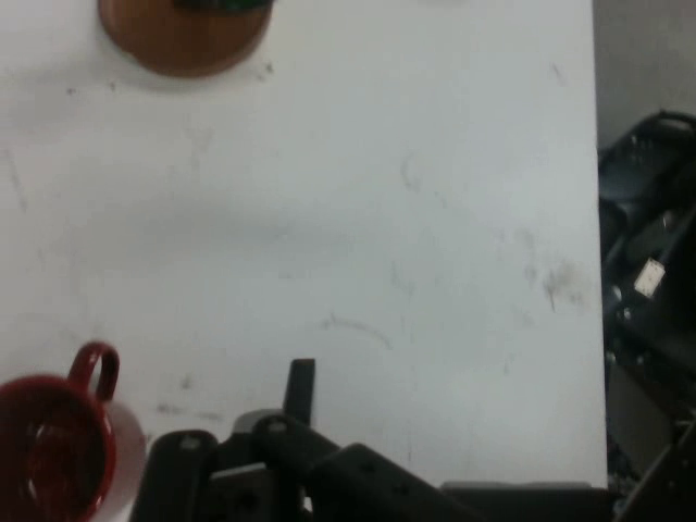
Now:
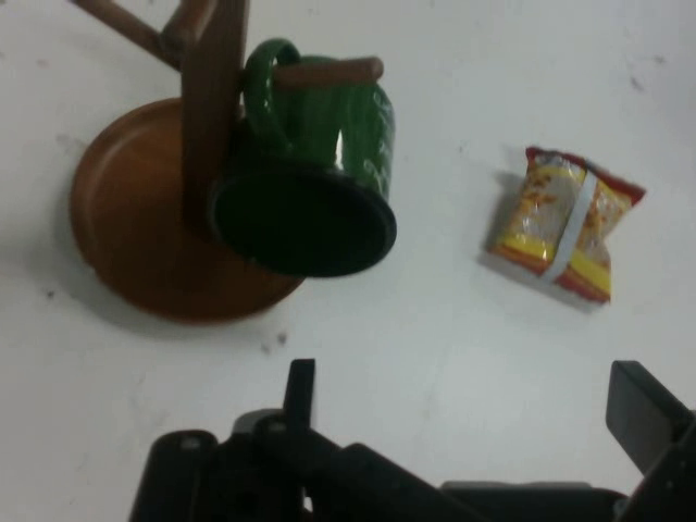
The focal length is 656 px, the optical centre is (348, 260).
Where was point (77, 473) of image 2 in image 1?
[169, 181]
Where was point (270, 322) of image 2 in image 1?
[257, 63]
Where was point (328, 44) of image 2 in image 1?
out of view
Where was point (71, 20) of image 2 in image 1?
out of view
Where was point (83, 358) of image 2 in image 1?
[147, 118]
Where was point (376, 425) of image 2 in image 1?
[349, 105]
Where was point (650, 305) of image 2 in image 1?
out of view
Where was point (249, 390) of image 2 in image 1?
[258, 108]
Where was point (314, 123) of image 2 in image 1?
out of view
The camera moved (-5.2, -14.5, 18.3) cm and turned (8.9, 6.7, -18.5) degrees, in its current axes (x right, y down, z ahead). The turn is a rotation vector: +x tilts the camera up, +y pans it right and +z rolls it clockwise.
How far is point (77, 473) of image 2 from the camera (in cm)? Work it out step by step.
Same point in image 1: (169, 181)
Lens distortion: small
With the camera's turn undone = (169, 181) rotated by (-8.9, -6.7, 18.5) degrees = (107, 214)
Parallax in y = 214 - 473 = -259 px
Pixels from centre = 214 - 260 = -46 px
Depth = (focal length × move down - pixels from centre × move ahead) / parallax = (656 × (-14.5) - (-46) × 18.3) / (-259) = (-9512 - (-841.8)) / (-259) = -8670.2 / (-259) = 33.5 cm
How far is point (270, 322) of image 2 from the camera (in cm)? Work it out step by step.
Same point in image 1: (257, 63)
Lens distortion: small
With the camera's turn undone = (257, 63) rotated by (-8.9, -6.7, 18.5) degrees = (234, 136)
Parallax in y = 136 - 322 = -186 px
Pixels from centre = 136 - 260 = -124 px
Depth = (focal length × move down - pixels from centre × move ahead) / parallax = (656 × (-14.5) - (-124) × 18.3) / (-186) = (-9512 - (-2269.2)) / (-186) = -7242.8 / (-186) = 38.9 cm
